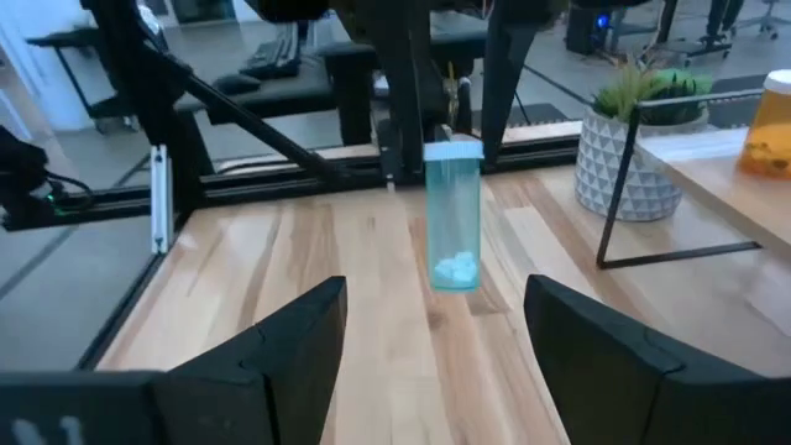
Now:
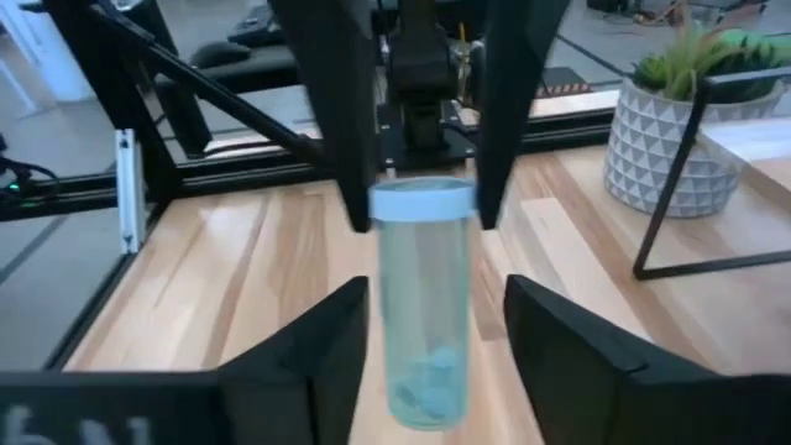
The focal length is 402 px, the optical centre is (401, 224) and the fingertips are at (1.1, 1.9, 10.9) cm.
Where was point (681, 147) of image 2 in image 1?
[624, 157]
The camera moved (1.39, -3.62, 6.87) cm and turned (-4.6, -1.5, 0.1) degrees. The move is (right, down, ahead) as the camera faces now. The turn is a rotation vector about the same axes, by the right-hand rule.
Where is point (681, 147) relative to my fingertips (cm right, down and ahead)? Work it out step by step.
Same point in image 1: (624, 157)
Lens distortion: small
Without the rotation = (624, 157) rotated by (4.6, 1.5, -0.1) degrees = (642, 122)
Shift in x = 642 - 681 = -39 px
Pixels from centre = 642 - 401 = 241 px
Depth = (focal length * move right - pixels from centre * move ahead) / shift = (402 * 1.39 - 241 * 6.87) / (-39) = (558.78 - 1655.67) / (-39) = -1096.89 / (-39) = 28.1 cm
Right of the camera: about 19.9 cm
Down from the camera: about -5.5 cm
Offset = (right, down, depth) - fingertips = (19.9, -5.5, 28.1) - (1.1, 1.9, 10.9) = (18.8, -7.4, 17.2) cm
Is that point where the fingertips would close? no
